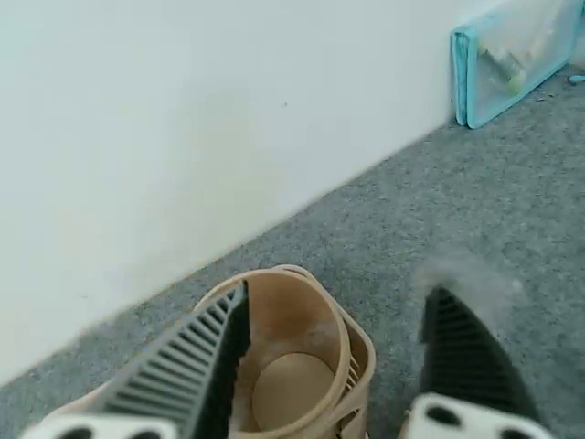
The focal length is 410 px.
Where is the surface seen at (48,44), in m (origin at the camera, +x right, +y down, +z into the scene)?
(-0.163, -0.120, 0.288)

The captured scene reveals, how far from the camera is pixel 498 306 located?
11.96 inches

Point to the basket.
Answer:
[357, 339]

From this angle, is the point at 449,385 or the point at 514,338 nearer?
the point at 449,385

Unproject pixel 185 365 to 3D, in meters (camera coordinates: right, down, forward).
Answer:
(-0.022, 0.032, 0.091)

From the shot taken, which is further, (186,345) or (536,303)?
(536,303)

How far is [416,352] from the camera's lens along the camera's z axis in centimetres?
30.2

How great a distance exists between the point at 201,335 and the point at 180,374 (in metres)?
0.013

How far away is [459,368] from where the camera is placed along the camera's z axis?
0.284 ft

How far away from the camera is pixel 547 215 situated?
13.63 inches

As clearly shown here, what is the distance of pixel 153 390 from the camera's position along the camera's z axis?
83 millimetres

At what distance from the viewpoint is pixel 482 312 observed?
0.303m

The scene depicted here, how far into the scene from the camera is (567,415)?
264mm

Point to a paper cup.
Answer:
(291,384)

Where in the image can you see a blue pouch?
[512,55]

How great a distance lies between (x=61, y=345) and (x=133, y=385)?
0.396m

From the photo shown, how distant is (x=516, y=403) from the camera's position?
77 mm

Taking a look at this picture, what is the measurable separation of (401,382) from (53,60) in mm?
336
